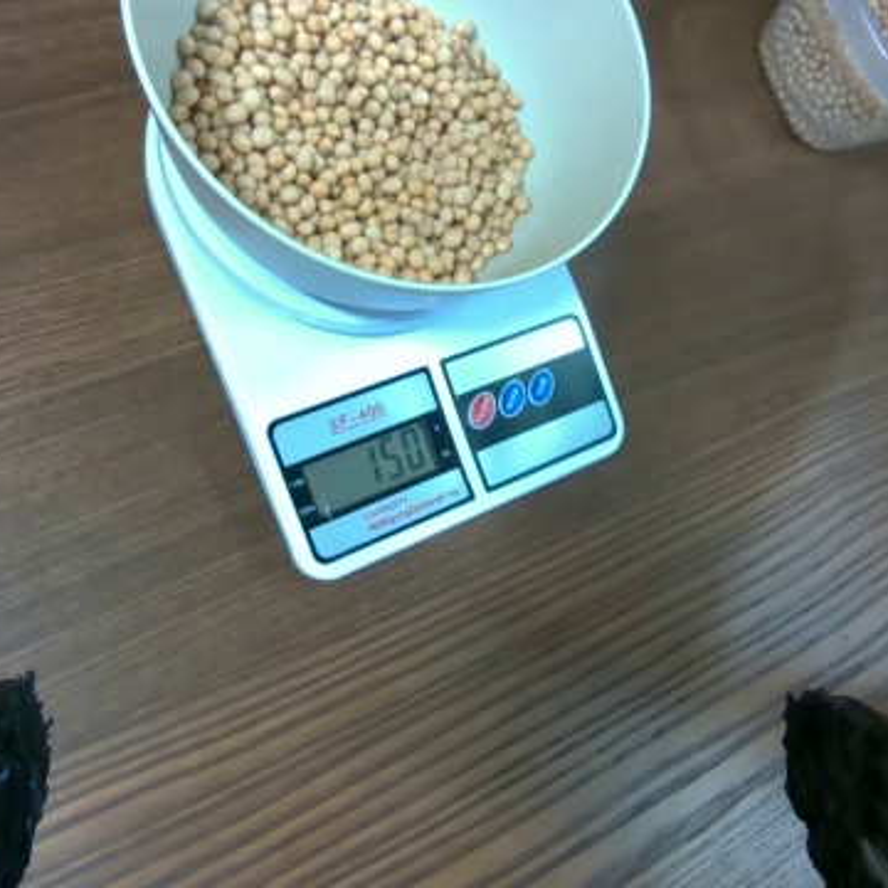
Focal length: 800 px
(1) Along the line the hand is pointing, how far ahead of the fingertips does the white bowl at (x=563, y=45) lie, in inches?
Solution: around 10.2in
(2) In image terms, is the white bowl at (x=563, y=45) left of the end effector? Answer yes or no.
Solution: no
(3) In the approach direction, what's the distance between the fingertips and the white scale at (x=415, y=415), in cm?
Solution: around 21.1cm
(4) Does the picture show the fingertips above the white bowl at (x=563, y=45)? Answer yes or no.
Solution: no
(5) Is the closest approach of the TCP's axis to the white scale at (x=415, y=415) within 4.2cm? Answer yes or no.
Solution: no
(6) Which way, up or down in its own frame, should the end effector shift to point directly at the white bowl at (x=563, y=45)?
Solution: up
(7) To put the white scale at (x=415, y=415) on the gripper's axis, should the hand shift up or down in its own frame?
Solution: down
